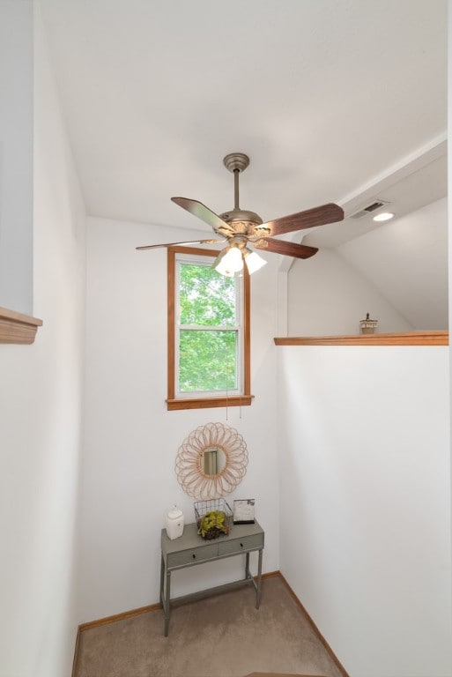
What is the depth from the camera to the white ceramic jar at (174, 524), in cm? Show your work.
Opposite edges: (175, 505), (171, 540)
Real size across the view ≈ 26.8 cm
Apparent size = √((175 − 171)² + (540 − 505)²) = 35 px
Focal length ≈ 310 px
Depth = focal length × real size / apparent size = 310 × 26.8 / 35 = 237.4 cm
